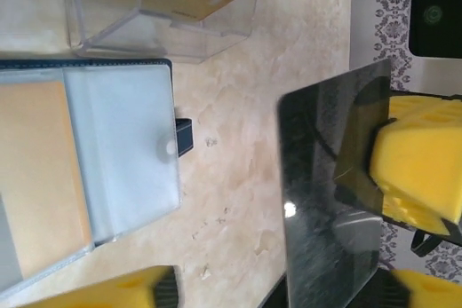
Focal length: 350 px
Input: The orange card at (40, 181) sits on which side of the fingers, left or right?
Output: My answer: left.
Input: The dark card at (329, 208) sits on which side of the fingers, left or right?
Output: My answer: right.
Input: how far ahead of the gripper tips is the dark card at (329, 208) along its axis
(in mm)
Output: Estimated 15 millimetres.
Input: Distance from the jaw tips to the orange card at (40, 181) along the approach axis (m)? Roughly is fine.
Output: Something like 0.07 metres.
